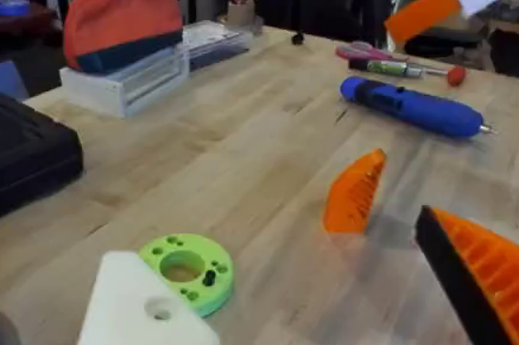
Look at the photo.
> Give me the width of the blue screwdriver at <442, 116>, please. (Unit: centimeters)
4.2 cm
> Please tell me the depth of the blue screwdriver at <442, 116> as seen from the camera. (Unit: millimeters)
585 mm
